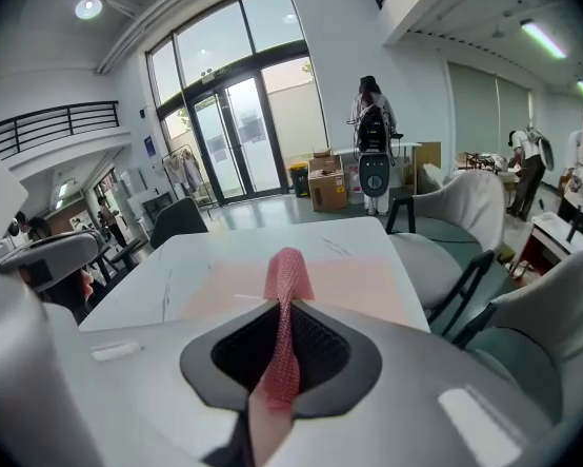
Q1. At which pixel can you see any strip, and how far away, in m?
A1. (284,315), 0.1 m

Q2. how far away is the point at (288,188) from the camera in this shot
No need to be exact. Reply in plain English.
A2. The depth is 3.0 m.

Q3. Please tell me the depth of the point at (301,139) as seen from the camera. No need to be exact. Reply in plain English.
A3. Roughly 2.5 m.

